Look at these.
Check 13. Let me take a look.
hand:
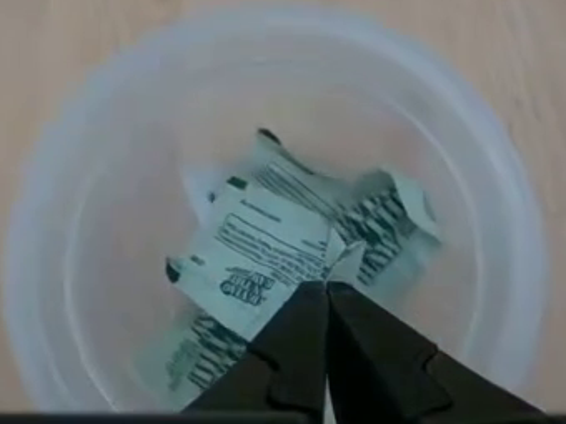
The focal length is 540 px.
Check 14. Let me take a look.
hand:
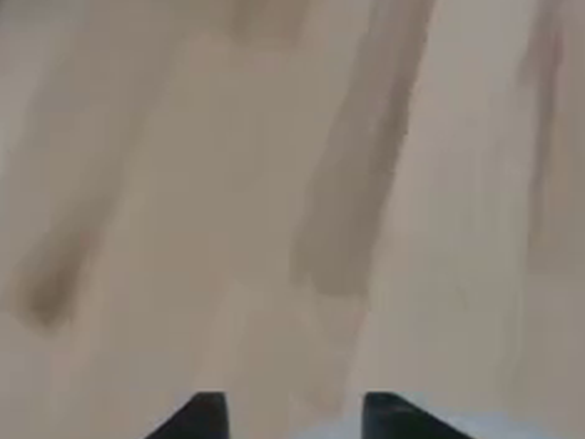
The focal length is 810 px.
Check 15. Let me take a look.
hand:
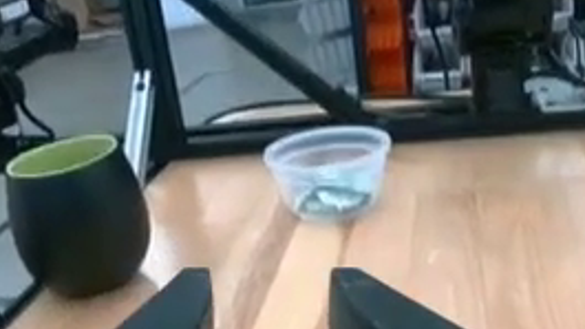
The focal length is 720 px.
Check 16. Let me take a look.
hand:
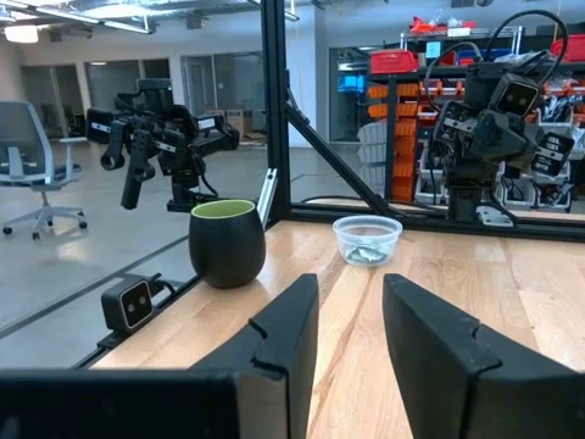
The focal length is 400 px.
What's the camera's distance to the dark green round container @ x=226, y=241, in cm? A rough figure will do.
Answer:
49 centimetres
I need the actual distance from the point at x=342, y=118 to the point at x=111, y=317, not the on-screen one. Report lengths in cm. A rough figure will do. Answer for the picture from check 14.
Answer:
11 centimetres
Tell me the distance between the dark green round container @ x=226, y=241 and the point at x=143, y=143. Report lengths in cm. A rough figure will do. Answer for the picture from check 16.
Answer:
32 centimetres
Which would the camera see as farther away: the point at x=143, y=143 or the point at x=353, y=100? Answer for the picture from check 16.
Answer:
The point at x=353, y=100
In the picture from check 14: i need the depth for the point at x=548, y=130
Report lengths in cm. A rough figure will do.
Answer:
28 centimetres
